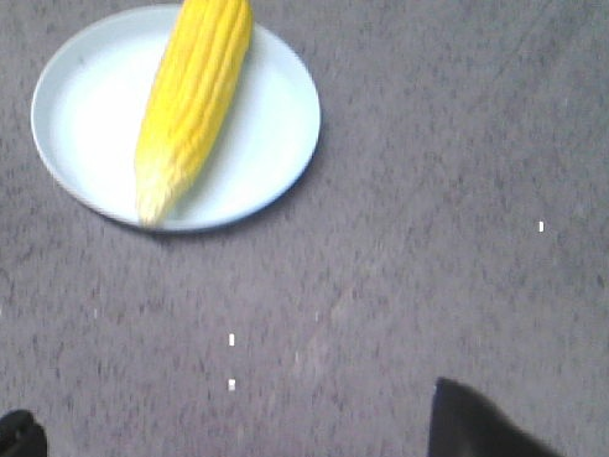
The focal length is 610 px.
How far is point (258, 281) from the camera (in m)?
0.36
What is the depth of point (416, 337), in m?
0.35
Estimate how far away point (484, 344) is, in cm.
35.3
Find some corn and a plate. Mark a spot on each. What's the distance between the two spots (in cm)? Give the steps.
Corn: pixel (194, 83), depth ≈ 36.5 cm
Plate: pixel (95, 81), depth ≈ 42.1 cm
Gap in the image plane ≈ 7.4 cm
Depth gap = 42.1 − 36.5 = 5.6 cm
Straight-line distance = √(gap in the image plane² + depth gap²) = √(7.4² + 5.6²) = 9.3 cm
